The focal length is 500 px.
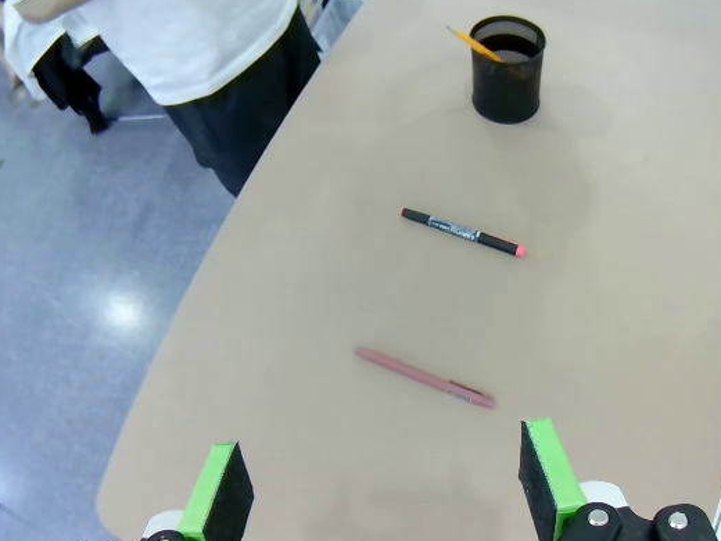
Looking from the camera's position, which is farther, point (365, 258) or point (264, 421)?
point (365, 258)

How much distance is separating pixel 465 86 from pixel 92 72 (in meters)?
2.623

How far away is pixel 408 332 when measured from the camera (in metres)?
0.481

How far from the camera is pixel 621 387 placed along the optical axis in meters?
0.415

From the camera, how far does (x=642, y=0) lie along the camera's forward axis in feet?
1.983

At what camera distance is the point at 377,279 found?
1.671 ft

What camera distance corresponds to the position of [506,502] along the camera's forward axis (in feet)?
1.308

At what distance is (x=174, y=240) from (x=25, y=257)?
0.870m

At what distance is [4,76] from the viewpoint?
2784mm

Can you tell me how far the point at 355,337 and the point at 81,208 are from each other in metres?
1.964

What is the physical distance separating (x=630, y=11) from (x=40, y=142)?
2.720m

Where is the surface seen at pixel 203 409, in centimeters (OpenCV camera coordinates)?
(-16.5, 14.3, 49.3)

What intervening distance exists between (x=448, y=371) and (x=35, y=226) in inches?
89.33

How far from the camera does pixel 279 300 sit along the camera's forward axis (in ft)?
1.719

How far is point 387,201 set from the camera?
54.4cm

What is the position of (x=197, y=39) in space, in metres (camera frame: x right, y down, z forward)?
(-0.264, -0.375, 0.728)

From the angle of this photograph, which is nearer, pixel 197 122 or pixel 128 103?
pixel 197 122

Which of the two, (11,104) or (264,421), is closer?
(264,421)

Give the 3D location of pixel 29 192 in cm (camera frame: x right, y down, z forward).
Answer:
(-166.3, -41.8, 213.5)

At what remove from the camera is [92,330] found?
1.721 metres

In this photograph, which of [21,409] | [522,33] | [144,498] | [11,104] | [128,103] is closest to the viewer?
[144,498]

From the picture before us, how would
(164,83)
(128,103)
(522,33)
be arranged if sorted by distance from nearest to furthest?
(522,33) < (164,83) < (128,103)

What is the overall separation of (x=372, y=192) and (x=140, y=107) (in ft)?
6.623
